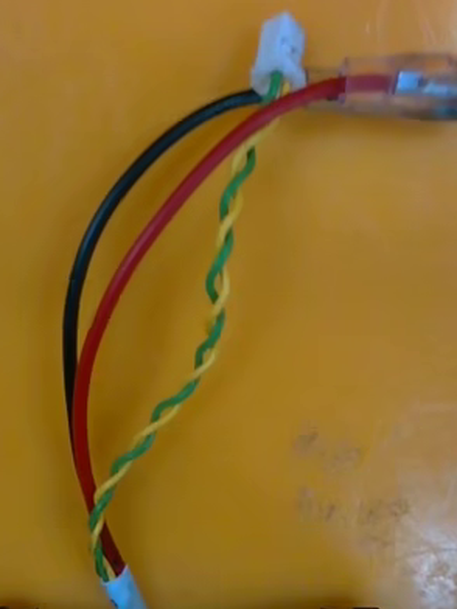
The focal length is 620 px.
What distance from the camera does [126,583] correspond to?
93 mm

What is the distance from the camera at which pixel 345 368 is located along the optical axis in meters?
0.091

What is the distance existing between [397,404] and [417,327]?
0.040 feet

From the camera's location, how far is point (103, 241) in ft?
0.273

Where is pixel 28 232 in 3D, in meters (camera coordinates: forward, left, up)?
(0.082, 0.027, 0.010)

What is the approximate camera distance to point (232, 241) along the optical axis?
83 millimetres

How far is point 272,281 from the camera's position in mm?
87

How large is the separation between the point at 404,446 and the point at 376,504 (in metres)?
0.011

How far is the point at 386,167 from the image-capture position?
0.084 meters

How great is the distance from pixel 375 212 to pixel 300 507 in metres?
0.046

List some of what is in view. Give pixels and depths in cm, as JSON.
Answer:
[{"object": "flat metal terminal", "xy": [445, 83], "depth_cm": 7.5}, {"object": "small white plug", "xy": [280, 36], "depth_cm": 7.5}]

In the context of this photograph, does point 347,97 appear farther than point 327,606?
No

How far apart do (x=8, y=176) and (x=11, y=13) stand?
20mm

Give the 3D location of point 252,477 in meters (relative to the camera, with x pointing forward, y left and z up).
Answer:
(0.094, -0.004, -0.027)

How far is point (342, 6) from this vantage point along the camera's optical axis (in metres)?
0.078

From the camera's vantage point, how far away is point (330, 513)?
97 millimetres
